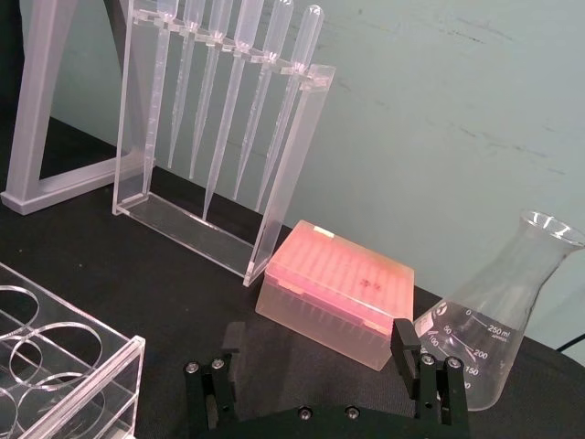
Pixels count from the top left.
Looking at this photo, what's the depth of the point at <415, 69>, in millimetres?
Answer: about 580mm
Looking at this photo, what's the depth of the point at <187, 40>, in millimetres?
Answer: about 272mm
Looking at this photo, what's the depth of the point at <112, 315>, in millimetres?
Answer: about 254mm
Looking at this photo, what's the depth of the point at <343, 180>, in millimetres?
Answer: about 702mm
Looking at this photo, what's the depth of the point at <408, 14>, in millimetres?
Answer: about 550mm
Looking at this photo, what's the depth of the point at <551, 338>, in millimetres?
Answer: about 701mm
